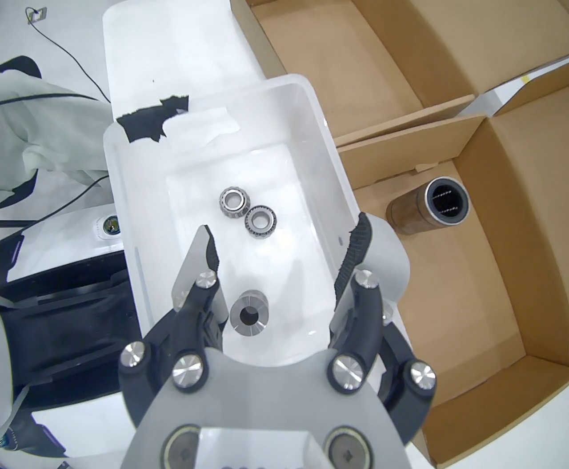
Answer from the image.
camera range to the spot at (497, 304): 25.4 cm
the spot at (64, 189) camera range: 86.2 cm
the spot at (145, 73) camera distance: 30.4 cm
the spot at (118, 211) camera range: 17.0 cm
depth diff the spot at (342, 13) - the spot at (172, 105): 13.9 cm
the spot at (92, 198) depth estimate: 48.0 cm
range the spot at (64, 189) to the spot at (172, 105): 106.9 cm
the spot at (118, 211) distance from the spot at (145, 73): 26.5 cm
